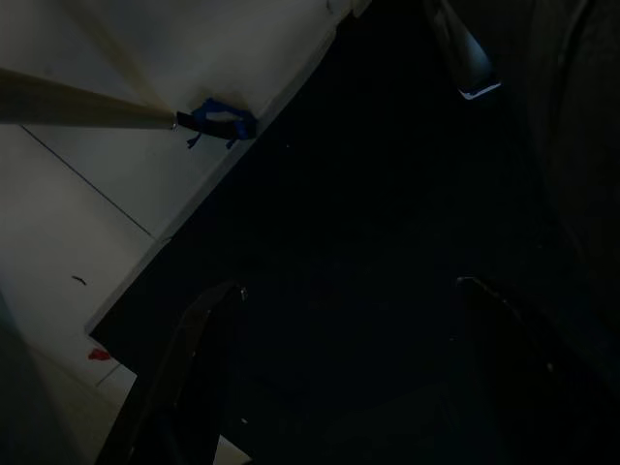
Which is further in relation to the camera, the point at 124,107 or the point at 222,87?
the point at 222,87

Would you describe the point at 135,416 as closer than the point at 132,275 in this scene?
Yes

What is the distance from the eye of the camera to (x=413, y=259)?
350 mm

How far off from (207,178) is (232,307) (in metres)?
0.261

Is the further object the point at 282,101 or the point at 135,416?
the point at 282,101

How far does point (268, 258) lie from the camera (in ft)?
1.205

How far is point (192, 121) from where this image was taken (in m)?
0.323

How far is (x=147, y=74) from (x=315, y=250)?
0.662 ft

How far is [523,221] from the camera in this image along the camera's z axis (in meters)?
0.328

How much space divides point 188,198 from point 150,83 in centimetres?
9.8

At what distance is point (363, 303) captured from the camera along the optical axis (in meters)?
0.374

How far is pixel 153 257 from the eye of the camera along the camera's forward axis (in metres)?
0.382

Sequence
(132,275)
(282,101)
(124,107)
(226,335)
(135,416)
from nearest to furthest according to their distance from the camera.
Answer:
(135,416) → (226,335) → (124,107) → (282,101) → (132,275)

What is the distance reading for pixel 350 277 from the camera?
36.4 cm

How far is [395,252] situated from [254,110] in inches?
6.69

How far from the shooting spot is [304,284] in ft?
1.225

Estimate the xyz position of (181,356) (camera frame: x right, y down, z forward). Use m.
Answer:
(-0.025, 0.024, 0.074)

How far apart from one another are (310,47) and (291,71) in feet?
0.073

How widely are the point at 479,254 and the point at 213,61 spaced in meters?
0.272

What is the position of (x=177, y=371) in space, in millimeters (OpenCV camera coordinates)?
(-25, 25, 71)

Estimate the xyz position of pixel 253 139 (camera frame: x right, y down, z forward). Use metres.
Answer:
(-0.050, -0.076, 0.326)

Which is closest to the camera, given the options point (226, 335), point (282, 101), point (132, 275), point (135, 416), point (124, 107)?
point (135, 416)

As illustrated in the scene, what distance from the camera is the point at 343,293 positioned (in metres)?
0.372
